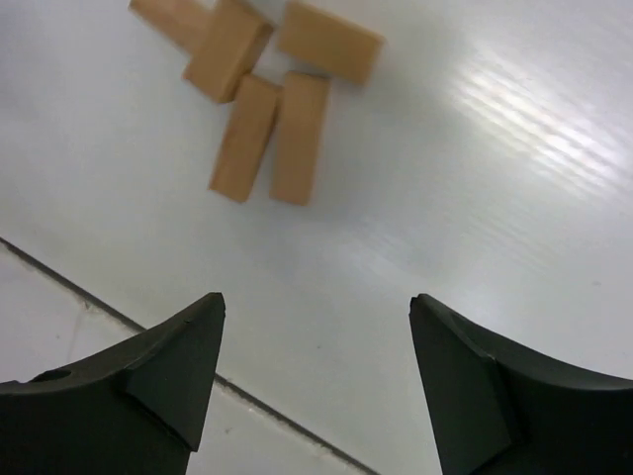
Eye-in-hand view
In 3D, how far are the fingertips from the small cube at pixel <181, 20> in centimetres? -> 17.4
What's the sideways correction so the jaws line up with the smaller tan block at pixel <238, 34> in centimetres? Count right as positive. -> -4.0
How far past the fingertips, in the pointing direction, is the smaller tan block at pixel <238, 34> in centimetres? -> 13.2
